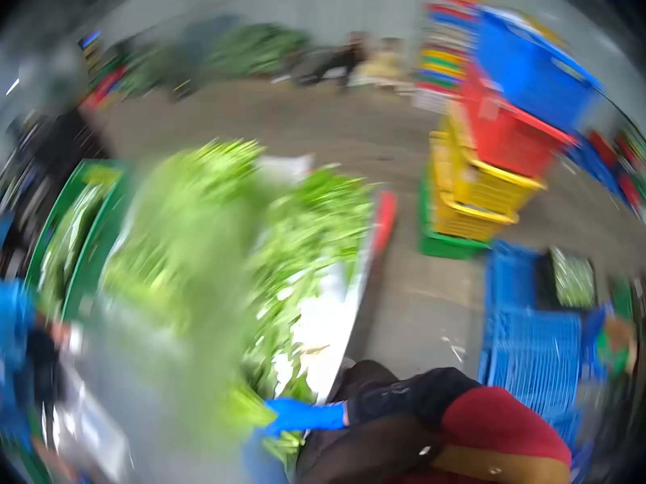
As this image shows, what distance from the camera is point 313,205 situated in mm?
740

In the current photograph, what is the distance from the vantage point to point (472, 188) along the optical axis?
0.957m

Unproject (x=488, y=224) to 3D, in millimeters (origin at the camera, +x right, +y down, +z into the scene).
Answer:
(885, -90, 1122)

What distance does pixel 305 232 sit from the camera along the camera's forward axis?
72.0 centimetres

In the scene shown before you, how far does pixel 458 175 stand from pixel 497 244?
1.835ft

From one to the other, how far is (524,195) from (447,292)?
745mm

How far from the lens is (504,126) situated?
23.72 inches

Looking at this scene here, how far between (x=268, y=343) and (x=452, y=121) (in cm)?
109.9

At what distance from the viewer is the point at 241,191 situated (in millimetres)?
587

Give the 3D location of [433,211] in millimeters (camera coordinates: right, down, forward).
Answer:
(608, -168, 1274)

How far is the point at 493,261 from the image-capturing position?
125.0 centimetres

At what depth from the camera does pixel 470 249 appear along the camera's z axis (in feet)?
4.359

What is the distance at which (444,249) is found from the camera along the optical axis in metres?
1.405

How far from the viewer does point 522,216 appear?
0.971 m

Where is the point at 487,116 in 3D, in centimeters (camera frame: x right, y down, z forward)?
(56.3, -42.4, 62.8)

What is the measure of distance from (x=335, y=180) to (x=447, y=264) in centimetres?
105.2
